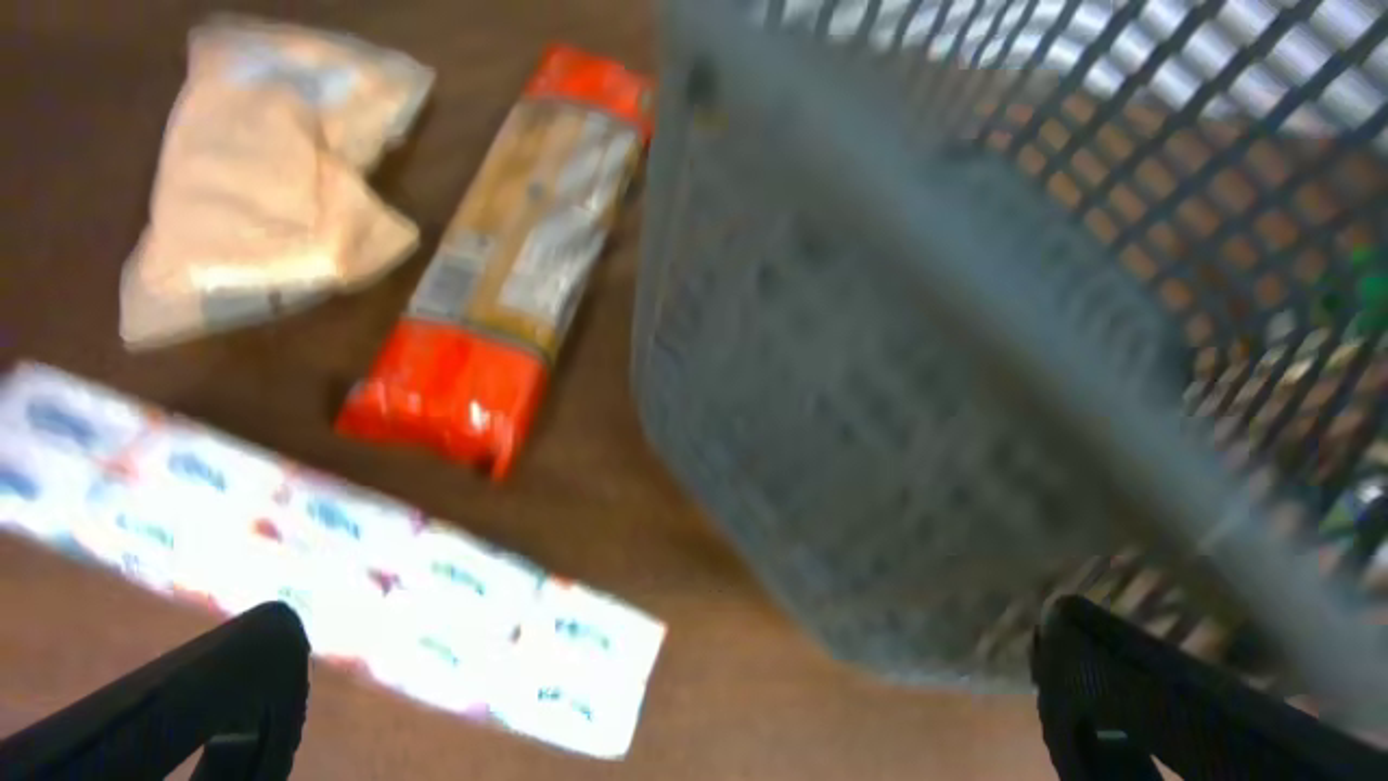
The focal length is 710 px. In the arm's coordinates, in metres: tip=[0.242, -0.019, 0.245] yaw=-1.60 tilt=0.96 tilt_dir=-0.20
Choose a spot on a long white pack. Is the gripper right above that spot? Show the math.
Long white pack: at (326, 578)
Where the gripper would land: (572, 712)
Offset right in the image ≈ -0.096 m
Offset up in the image ≈ 0.044 m
Image right, in the arm's axes = (cos(yaw), sin(yaw)) = (cos(-1.60), sin(-1.60)) = (-0.029, -1.000)
Image up, in the arm's axes = (-sin(yaw), cos(yaw)) = (1.000, -0.029)
Move = offset right · image right + offset up · image up = -0.096 · (-0.029, -1.000) + 0.044 · (1.000, -0.029) = (0.047, 0.095) m
Target = tip + move = (0.242, -0.019) + (0.047, 0.095) = (0.289, 0.076) m
Length of the move = √(0.047² + 0.095²) = 0.106 m
Lined up (within 0.02 m)? 0.106 ≥ 0.02, so no
